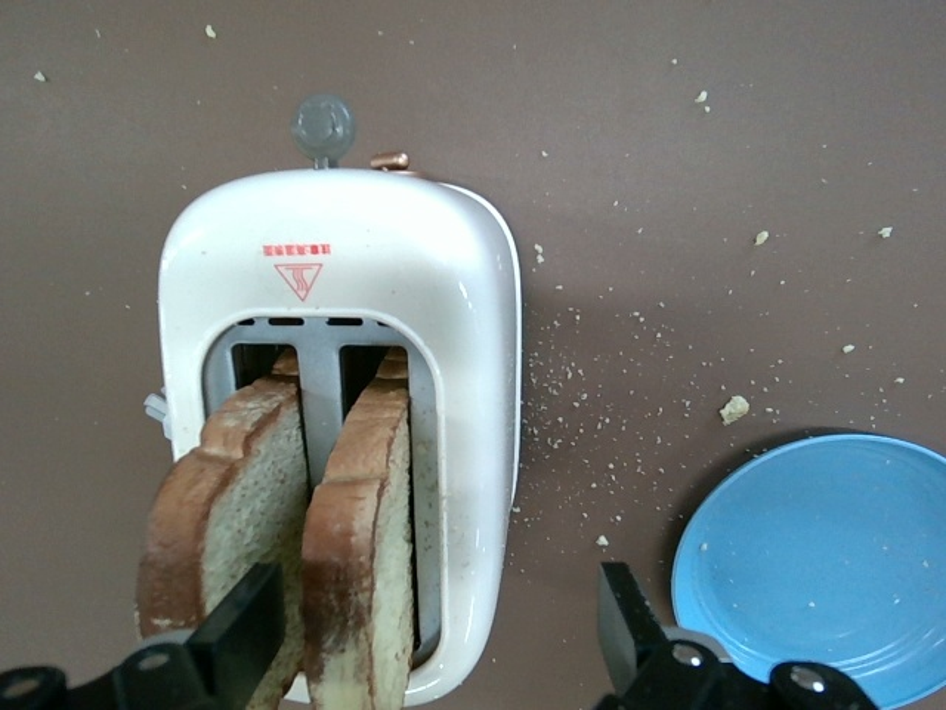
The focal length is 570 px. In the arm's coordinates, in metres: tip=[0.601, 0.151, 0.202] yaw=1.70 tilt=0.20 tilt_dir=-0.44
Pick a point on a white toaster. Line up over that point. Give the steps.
White toaster: at (371, 252)
Spot straight below the gripper: (465, 493)
Error right in the picture ≈ -0.030 m
Error up in the picture ≈ 0.089 m
Picture right, in the arm's axes = (cos(yaw), sin(yaw)) = (cos(1.70), sin(1.70)) = (-0.129, 0.992)
Picture up, in the arm's axes = (-sin(yaw), cos(yaw)) = (-0.992, -0.129)
Move = error right · picture right + error up · picture up = -0.030 · (-0.129, 0.992) + 0.089 · (-0.992, -0.129) = (-0.084, -0.041) m
New position = tip + move = (0.601, 0.151) + (-0.084, -0.041) = (0.517, 0.110) m
Length of the move = √((-0.084)² + (-0.041)²) = 0.093 m
Already lined up (within 0.02 m)? 0.093 ≥ 0.02, so no
